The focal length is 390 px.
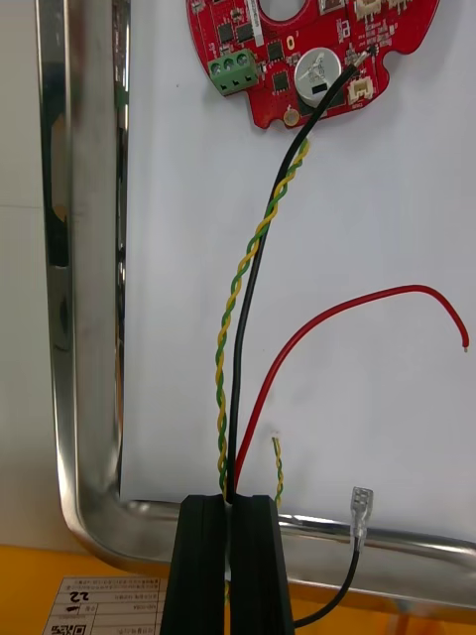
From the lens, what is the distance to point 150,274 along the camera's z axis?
0.596ft

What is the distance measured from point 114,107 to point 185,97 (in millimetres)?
29

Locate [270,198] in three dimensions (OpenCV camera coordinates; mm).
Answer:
(17, -49, 162)

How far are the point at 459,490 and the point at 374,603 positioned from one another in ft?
0.234

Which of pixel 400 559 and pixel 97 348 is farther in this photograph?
pixel 400 559

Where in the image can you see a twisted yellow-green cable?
(244, 268)

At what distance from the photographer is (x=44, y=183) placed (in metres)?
0.146

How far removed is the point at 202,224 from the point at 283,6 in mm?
87

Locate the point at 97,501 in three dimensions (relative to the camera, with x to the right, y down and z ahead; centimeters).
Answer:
(-6.7, 9.4, 19.9)

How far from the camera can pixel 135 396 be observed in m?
0.201

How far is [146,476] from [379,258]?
16.5cm

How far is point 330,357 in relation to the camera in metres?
0.186

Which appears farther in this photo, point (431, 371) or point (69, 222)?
point (431, 371)

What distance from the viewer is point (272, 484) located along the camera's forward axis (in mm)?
209

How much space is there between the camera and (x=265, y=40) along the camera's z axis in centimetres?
14.6

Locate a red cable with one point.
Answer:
(323, 317)

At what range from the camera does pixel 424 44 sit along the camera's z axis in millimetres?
147

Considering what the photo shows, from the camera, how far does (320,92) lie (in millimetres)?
132

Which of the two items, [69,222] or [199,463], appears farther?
[199,463]
